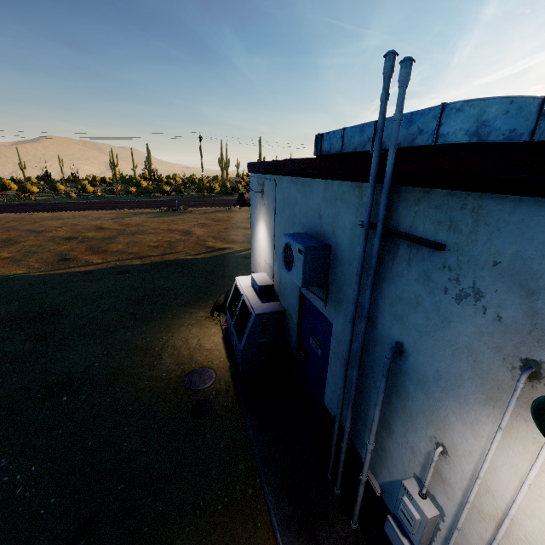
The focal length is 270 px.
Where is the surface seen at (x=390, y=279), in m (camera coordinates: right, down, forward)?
(1.09, 0.07, 2.52)

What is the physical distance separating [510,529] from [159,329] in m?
7.62

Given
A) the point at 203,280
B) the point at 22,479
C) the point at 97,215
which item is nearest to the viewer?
the point at 22,479

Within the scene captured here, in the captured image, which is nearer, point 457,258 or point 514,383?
point 514,383

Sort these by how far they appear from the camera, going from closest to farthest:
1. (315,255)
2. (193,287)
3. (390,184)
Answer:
(390,184)
(315,255)
(193,287)

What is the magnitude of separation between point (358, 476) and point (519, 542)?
1980 millimetres

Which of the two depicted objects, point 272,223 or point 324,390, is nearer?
point 324,390

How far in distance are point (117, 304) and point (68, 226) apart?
15794 mm

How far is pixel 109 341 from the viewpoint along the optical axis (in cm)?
729

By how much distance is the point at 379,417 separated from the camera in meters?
2.71

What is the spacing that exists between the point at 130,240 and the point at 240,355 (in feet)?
47.7

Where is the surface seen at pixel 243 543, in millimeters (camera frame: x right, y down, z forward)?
(-353, 3260, 3275)

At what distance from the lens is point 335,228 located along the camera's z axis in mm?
3363

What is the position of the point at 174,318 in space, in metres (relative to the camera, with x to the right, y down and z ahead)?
(-2.97, 1.39, 8.31)

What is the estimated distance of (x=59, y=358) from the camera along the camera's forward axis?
666 cm

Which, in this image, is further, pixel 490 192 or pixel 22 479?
pixel 22 479

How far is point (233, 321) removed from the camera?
632 cm

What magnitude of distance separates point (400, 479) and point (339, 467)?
113cm

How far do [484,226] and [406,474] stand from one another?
2334 mm

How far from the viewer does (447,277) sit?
1.96m

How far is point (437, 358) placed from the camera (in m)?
2.10

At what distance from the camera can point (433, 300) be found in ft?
6.88

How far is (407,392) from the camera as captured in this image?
2.44 m
